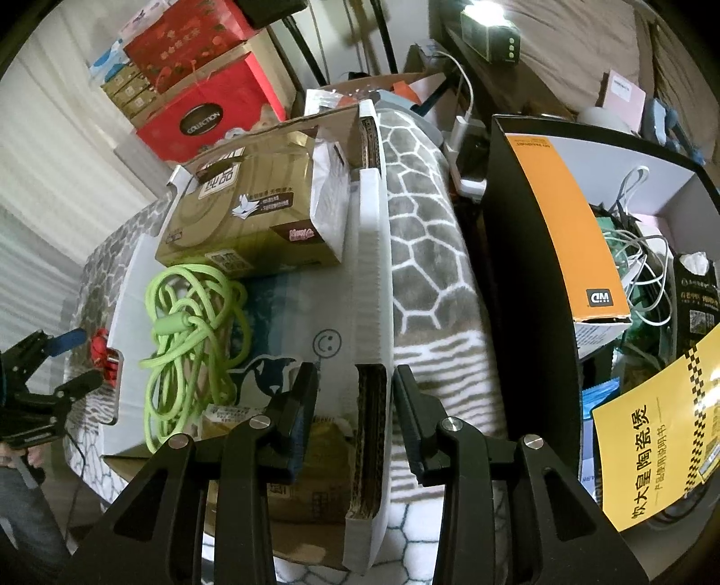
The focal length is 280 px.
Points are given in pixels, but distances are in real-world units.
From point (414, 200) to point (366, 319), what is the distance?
125 millimetres

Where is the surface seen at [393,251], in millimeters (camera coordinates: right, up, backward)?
(25, 30, -175)

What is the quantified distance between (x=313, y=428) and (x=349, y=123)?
19.0cm

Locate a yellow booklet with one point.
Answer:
[657,432]

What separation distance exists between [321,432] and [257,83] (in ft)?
1.985

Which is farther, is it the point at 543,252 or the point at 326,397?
the point at 326,397

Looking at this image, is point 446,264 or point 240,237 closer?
point 240,237

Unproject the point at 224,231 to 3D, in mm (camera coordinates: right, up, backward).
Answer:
(-72, 37, -139)

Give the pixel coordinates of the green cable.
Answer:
[189, 333]

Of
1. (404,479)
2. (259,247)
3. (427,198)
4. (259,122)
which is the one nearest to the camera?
(404,479)

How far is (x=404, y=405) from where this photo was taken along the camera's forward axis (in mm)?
92

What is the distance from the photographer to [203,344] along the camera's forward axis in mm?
143

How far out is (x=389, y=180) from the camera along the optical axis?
7.83 inches

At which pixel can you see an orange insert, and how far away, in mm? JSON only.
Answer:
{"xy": [567, 225], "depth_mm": 104}

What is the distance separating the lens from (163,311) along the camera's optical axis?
0.515 feet

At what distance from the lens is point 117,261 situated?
0.283m

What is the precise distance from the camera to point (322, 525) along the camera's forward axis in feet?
0.311

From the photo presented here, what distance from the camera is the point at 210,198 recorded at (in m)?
0.146

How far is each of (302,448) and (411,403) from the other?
1.57 inches

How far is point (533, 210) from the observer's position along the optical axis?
112 mm
